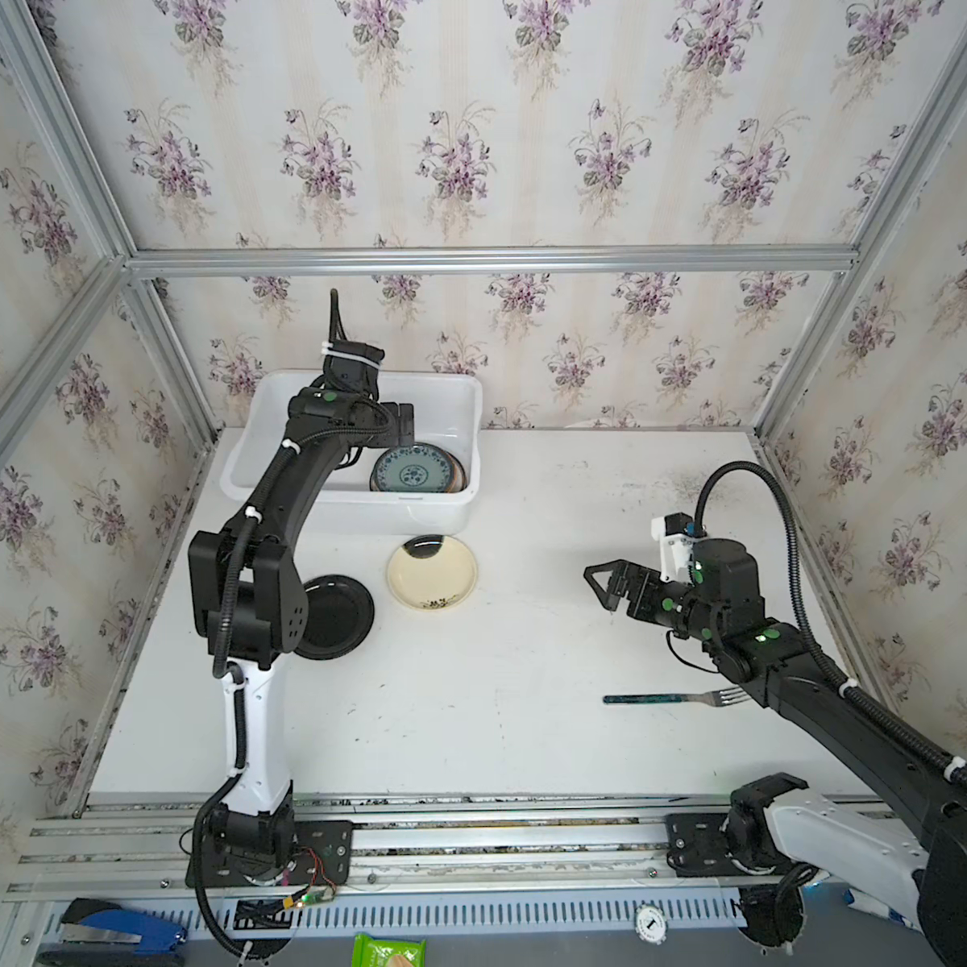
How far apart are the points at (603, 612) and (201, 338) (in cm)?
91.2
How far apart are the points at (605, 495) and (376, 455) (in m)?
0.448
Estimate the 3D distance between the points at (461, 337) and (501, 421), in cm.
21.2
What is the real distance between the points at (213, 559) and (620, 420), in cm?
96.1
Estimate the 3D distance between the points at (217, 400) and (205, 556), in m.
0.770
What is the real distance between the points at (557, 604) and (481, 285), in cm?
58.5
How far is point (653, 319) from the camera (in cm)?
112.1
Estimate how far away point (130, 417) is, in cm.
101.6
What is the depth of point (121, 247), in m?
0.925
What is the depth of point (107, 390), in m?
0.947
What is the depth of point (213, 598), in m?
0.559
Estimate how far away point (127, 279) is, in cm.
94.6
